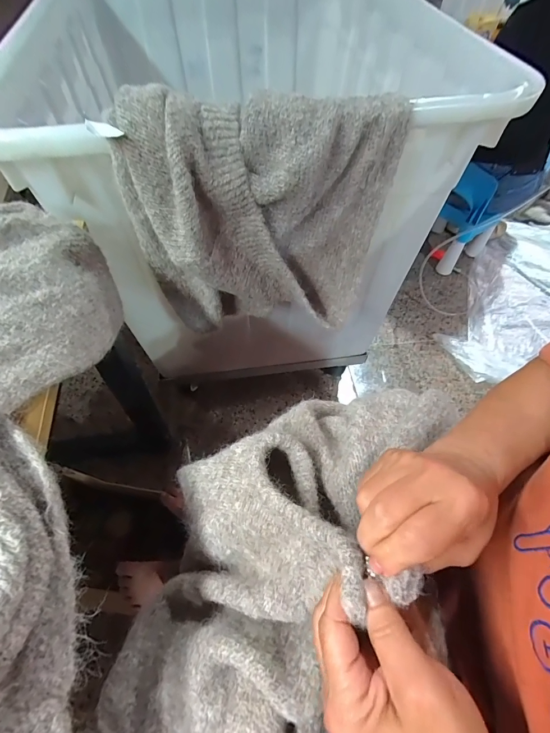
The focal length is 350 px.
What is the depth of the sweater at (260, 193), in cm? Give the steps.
Edges: (110, 143), (405, 143)
Real span ≈ 41.3 cm
Apparent span = 405 - 110 = 295 px
Distance from the camera = focal length × real span / apparent span = 350 × 41.3 / 295 = 49.0 cm
